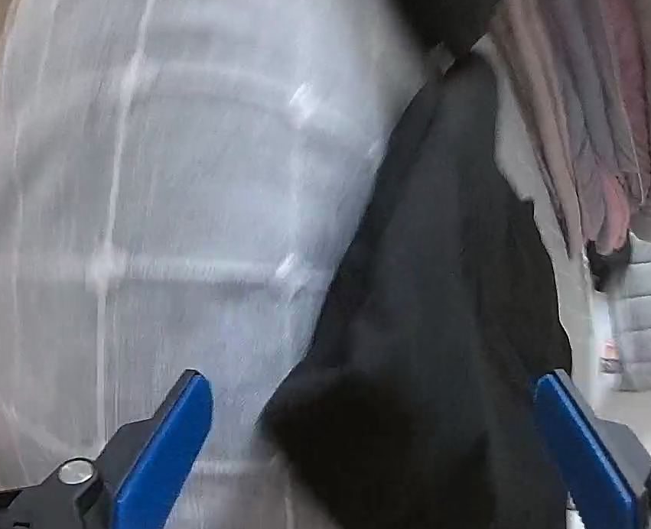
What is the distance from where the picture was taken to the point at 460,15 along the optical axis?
266 mm

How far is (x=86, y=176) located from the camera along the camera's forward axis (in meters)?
0.134

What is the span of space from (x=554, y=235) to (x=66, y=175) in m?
0.915

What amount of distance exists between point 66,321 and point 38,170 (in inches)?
1.91

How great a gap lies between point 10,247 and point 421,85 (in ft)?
0.846

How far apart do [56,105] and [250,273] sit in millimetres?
95

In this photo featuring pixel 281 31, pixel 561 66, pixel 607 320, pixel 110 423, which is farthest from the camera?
pixel 607 320

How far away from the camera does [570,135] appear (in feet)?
2.354

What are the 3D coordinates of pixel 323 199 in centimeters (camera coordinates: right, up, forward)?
(-0.1, 2.9, 21.0)

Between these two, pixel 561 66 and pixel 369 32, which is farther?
pixel 561 66

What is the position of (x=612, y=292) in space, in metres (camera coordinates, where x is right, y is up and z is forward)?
(1.268, -0.131, 1.811)

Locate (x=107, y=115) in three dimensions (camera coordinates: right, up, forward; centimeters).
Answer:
(-7.3, 4.8, 13.8)

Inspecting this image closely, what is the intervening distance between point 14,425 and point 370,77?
22.9 cm

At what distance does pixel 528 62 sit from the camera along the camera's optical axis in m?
0.594

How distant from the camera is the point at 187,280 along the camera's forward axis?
0.510ft

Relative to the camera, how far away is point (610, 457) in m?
0.073

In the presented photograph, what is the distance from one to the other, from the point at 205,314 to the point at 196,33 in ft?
0.345

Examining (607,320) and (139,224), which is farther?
(607,320)

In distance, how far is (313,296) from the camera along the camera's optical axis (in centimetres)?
20.8

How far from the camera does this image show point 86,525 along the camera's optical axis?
0.205 ft

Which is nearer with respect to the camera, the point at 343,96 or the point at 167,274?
the point at 167,274

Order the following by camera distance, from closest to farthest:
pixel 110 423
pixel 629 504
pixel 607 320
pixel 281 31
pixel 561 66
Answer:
pixel 629 504 → pixel 110 423 → pixel 281 31 → pixel 561 66 → pixel 607 320

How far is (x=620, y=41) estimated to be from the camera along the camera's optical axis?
54.4 cm
